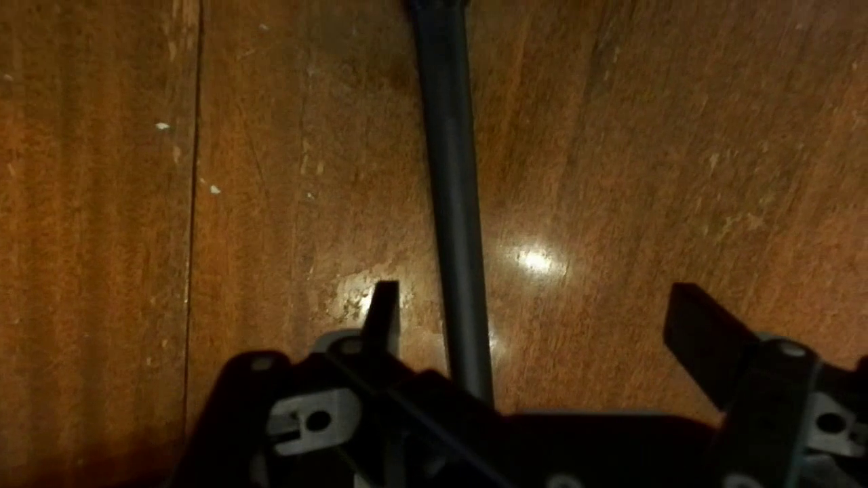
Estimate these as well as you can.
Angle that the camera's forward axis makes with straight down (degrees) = 18
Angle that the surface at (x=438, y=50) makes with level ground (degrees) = 14
